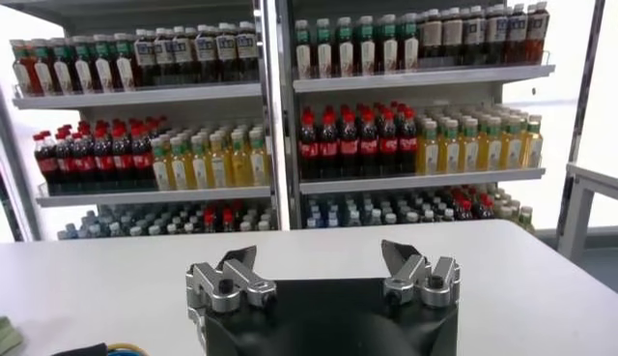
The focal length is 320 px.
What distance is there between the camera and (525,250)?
0.517 meters

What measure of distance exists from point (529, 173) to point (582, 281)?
824 mm

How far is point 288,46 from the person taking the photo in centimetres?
104.2

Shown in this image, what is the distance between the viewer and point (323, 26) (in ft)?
3.548

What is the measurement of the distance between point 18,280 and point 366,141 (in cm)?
96.0

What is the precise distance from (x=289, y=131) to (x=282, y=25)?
332 millimetres

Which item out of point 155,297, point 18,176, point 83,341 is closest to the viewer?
point 83,341

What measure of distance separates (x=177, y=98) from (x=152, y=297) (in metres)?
0.813

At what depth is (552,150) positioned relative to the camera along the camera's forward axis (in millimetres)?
1601

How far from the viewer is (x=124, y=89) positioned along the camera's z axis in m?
1.131

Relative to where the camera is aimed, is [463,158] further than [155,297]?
Yes

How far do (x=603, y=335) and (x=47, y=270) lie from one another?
31.16 inches

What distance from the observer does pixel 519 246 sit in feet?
1.732

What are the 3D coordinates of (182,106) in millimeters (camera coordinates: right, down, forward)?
(-583, -336, 1422)

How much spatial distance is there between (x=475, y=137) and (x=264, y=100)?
745mm

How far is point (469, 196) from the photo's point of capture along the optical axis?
130.6 centimetres

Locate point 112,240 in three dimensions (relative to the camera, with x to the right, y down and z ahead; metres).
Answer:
(-0.399, 0.115, 0.633)

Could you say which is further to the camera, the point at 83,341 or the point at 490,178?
the point at 490,178

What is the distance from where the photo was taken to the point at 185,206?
4.713 ft

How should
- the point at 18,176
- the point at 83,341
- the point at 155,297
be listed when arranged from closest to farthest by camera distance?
the point at 83,341, the point at 155,297, the point at 18,176

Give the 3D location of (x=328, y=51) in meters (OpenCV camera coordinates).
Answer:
(0.054, -0.443, 1.085)

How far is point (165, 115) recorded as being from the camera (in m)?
1.432
